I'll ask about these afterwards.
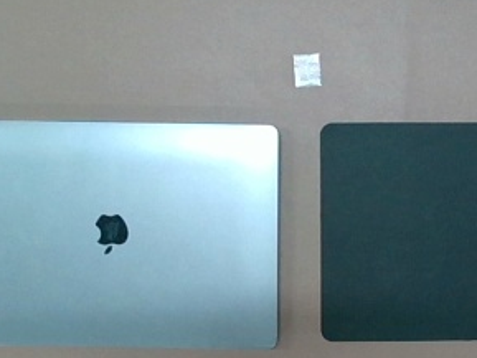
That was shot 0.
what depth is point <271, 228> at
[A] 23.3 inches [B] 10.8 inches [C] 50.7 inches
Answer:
A
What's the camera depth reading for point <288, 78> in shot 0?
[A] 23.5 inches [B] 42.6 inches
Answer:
A
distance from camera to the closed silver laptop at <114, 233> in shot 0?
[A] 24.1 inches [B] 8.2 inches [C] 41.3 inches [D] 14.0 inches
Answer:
A
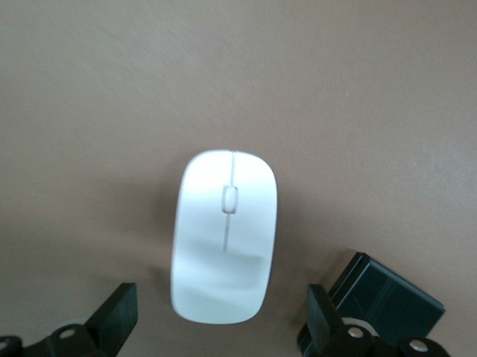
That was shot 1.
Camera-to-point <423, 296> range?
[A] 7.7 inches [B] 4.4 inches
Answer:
A
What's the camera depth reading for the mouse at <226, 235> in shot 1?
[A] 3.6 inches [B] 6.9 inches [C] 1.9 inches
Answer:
B
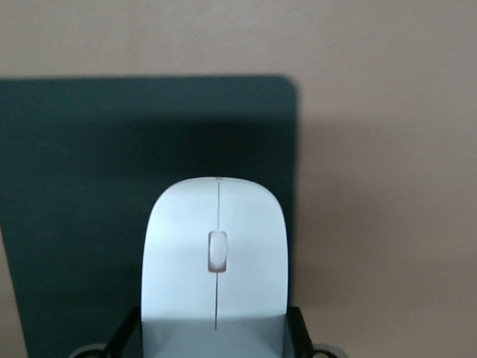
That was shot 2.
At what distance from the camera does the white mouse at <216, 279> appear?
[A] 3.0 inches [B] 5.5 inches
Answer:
B
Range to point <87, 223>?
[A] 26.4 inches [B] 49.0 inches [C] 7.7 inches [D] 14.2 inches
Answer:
C
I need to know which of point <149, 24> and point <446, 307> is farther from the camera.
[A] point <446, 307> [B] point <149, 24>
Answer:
A
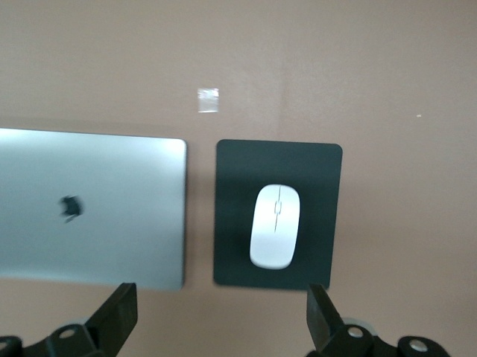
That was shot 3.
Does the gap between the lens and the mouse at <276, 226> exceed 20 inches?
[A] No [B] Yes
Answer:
A
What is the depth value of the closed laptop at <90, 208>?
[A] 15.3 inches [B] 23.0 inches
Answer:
A
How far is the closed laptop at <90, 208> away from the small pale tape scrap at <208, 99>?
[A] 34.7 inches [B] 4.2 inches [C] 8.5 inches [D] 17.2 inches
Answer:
C
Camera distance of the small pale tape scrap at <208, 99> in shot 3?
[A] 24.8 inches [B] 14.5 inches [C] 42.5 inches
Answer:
B
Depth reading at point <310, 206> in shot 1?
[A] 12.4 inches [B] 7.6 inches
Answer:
B
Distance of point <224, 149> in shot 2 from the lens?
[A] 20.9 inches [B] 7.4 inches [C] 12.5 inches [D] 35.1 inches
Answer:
B
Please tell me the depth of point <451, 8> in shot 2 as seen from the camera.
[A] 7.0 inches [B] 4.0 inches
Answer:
A
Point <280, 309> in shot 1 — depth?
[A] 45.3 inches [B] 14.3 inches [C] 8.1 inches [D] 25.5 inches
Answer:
C
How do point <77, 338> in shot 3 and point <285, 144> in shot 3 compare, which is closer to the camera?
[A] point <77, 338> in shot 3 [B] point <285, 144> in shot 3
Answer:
A
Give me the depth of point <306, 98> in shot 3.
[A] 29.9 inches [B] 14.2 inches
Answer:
B
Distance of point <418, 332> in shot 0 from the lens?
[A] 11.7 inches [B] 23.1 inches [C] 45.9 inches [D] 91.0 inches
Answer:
B
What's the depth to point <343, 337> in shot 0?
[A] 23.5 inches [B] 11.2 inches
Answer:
A
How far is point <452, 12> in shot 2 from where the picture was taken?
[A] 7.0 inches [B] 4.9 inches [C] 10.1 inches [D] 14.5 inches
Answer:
A
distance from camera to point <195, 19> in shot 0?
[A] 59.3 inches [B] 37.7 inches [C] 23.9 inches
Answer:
C
